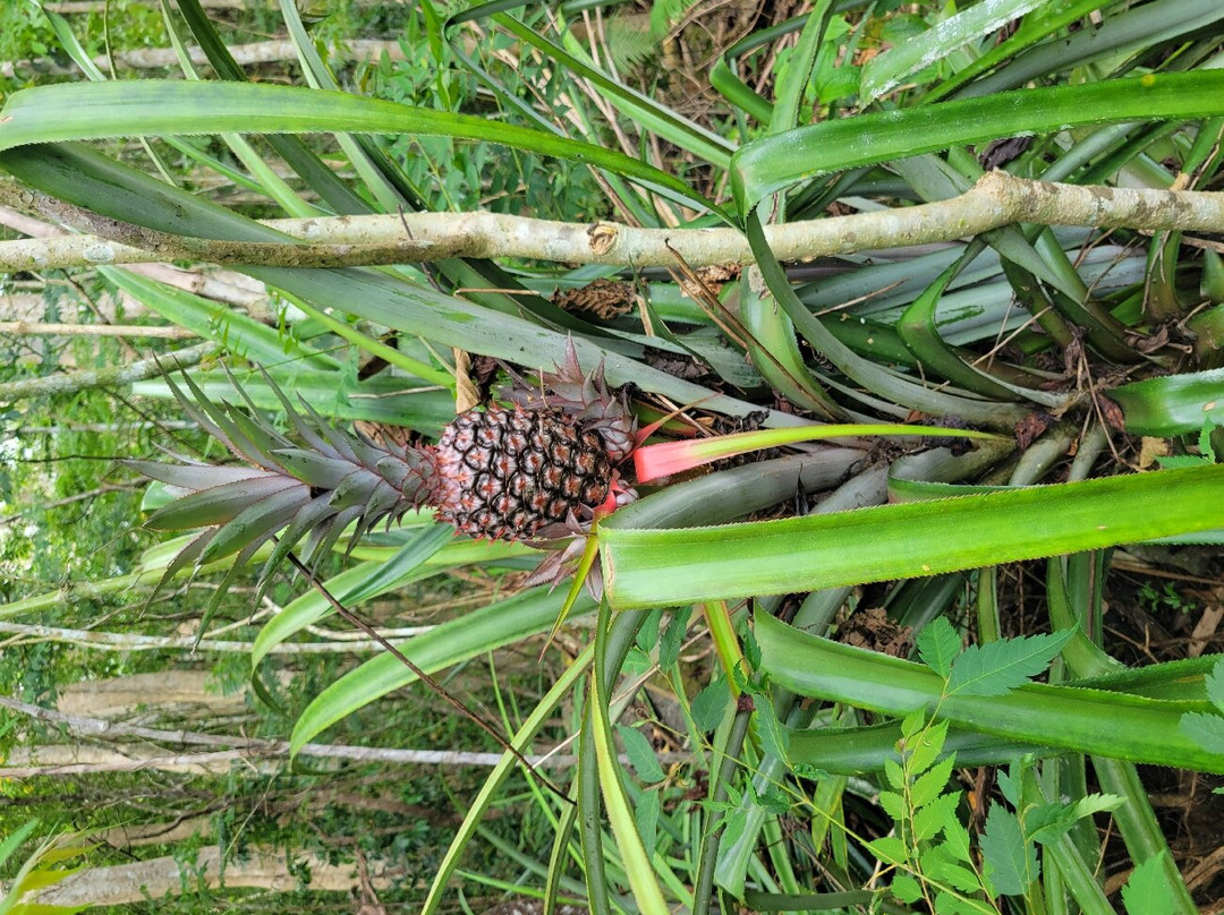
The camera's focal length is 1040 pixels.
depth of the pineapple fruit
Answer in a sentence. Answer: It's about 0.566 meters away.
Give the depth of the pineapple crown leaves at (278, 486) relative to the camera. Tell me briefly. Answer: About 0.526 meters from the camera.
quick q: the spot at pixel (230, 524) under 1 meter from the cam? Answer: Yes.
i need the depth for the green leaf at (431, 657)
Tell me briefly. Answer: Looks like 0.688 meters.
